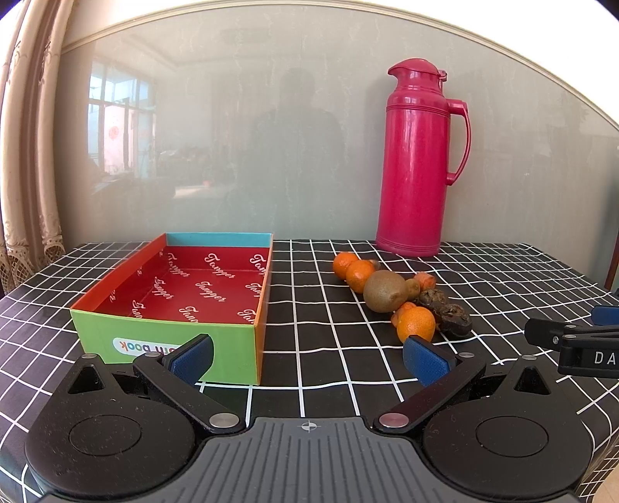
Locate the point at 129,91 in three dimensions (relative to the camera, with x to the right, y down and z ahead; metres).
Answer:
(-0.408, -0.397, 0.468)

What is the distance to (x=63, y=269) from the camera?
38.5 centimetres

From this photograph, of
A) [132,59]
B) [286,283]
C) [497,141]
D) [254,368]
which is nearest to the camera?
[254,368]

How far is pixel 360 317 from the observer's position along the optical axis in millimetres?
319

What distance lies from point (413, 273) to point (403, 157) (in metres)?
0.21

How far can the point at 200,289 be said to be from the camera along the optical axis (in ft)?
1.17

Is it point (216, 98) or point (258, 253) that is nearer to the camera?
point (258, 253)

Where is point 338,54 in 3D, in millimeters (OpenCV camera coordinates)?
(61, -447, 486)

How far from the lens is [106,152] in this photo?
20.15 inches

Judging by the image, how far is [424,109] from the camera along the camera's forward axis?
1.403ft

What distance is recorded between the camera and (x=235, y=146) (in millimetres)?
546

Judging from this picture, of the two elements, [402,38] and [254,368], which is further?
[402,38]

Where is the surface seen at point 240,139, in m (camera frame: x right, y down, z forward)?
(-0.142, -0.262, 0.542)

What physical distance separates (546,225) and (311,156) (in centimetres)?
73.0

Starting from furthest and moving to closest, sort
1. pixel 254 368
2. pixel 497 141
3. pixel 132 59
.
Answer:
pixel 497 141 > pixel 132 59 > pixel 254 368

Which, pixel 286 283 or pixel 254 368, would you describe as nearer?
pixel 254 368

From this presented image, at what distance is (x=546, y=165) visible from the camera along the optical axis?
0.59m

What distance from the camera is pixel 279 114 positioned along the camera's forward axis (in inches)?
20.83

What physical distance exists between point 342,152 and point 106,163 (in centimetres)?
54.4

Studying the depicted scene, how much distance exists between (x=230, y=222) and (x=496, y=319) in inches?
20.77

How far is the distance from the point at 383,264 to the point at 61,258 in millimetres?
630

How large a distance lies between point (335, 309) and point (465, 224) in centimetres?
49.3

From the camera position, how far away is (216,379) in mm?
209
